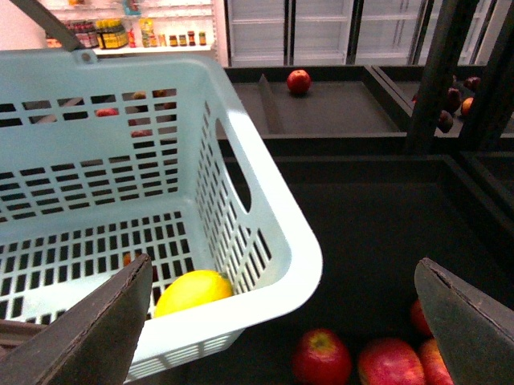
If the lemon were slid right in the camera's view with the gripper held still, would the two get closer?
yes
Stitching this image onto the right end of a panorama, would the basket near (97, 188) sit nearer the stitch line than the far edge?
yes
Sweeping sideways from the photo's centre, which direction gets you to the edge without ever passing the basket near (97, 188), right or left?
right
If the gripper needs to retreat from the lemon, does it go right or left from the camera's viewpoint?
right
